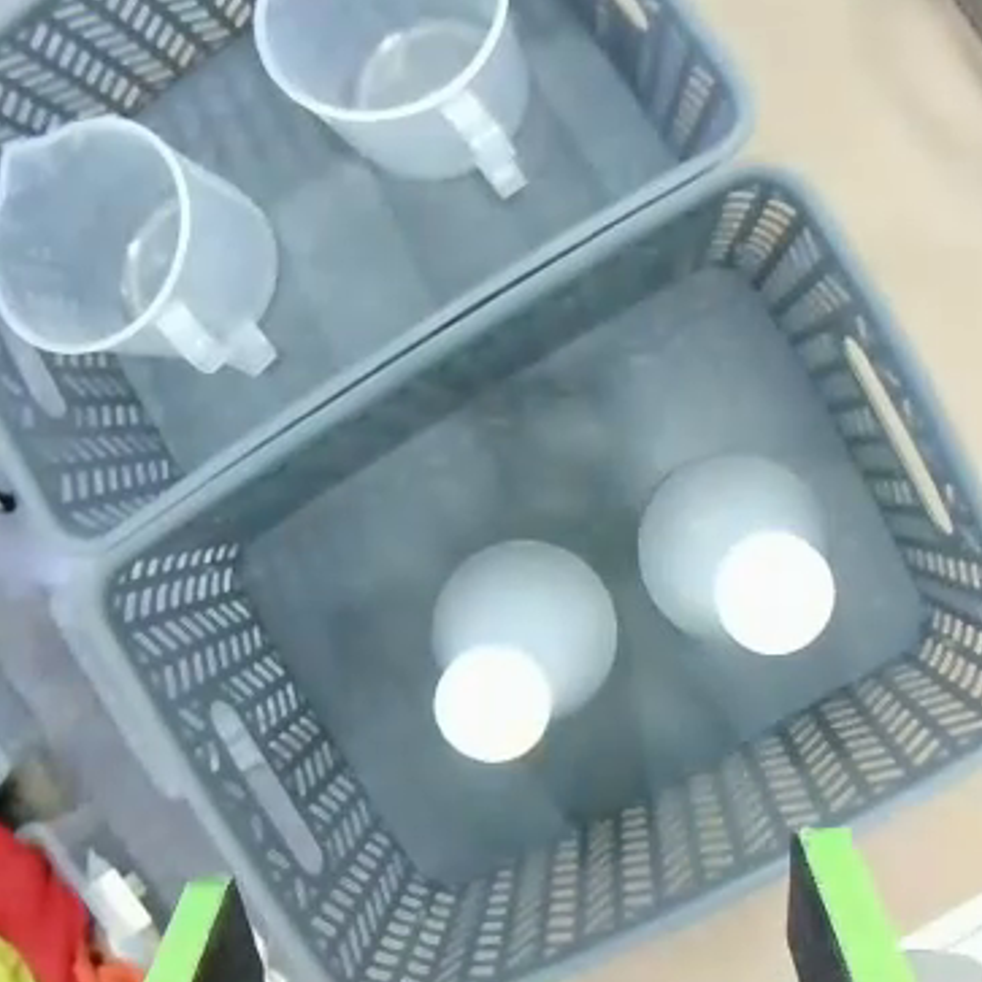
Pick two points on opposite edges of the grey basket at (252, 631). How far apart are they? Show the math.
True size ≈ 22.1 cm
Edges: (407, 358), (727, 898)
Size in the image = √((727 - 407)² + (898 - 358)²) = 628 px
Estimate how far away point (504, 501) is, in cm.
45.1
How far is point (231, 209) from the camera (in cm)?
39.1
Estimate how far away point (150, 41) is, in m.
0.40
